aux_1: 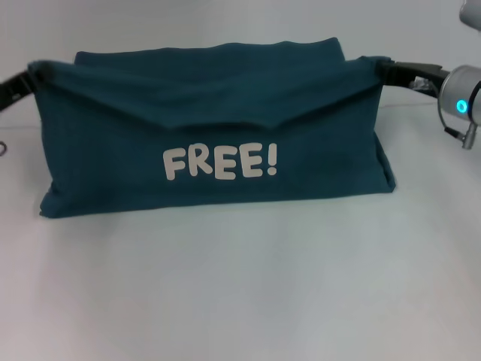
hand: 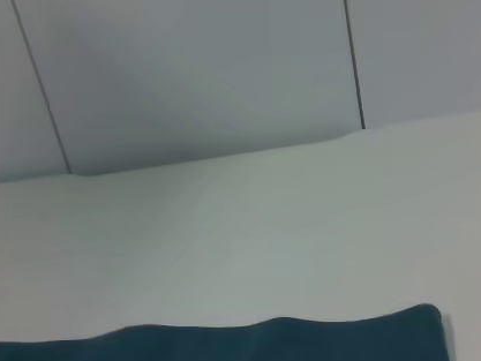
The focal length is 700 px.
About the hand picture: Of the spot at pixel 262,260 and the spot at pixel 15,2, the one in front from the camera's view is the spot at pixel 262,260.
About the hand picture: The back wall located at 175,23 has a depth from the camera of 0.827m.
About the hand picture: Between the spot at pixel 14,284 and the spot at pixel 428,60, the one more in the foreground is the spot at pixel 14,284.
